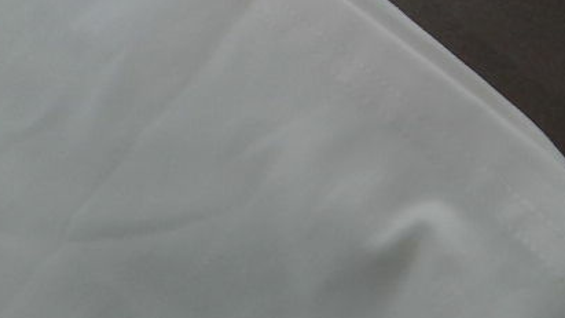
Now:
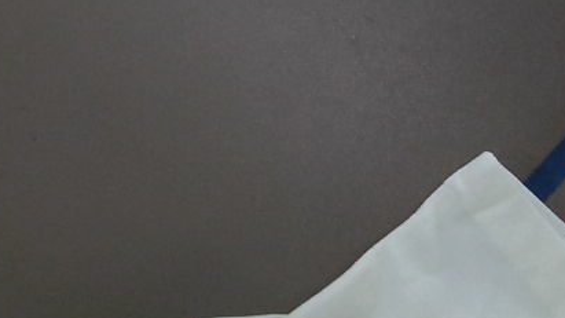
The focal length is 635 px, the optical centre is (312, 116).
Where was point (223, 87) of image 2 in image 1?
out of view
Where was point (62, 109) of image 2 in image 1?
out of view
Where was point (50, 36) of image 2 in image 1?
out of view
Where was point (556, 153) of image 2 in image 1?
out of view
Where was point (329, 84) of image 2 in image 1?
out of view
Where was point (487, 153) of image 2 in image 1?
out of view
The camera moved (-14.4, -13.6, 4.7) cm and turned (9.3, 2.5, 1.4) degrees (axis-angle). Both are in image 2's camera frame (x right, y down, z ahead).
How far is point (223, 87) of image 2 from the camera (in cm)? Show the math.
Match in image 1: out of view, so can't triangulate
Depth by eye ≈ 28.5 cm
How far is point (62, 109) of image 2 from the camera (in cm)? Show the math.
Match in image 1: out of view, so can't triangulate
Depth by eye ≈ 30.7 cm
